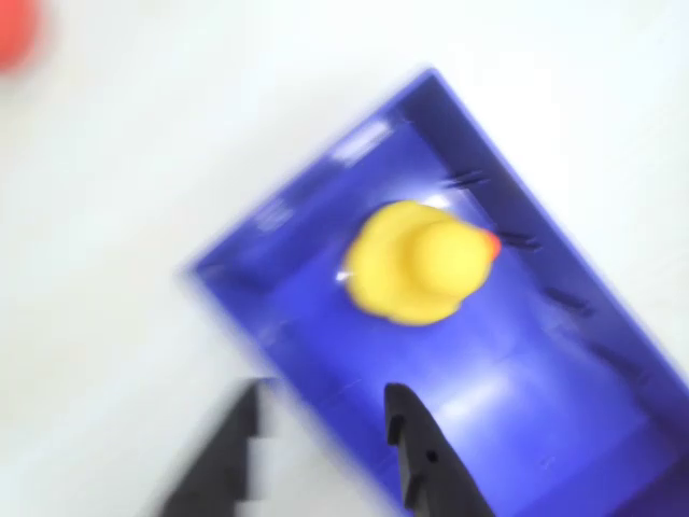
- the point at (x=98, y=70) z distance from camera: 21 cm
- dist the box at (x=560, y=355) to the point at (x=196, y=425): 20 cm
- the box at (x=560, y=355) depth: 19 cm
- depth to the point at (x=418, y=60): 20 cm
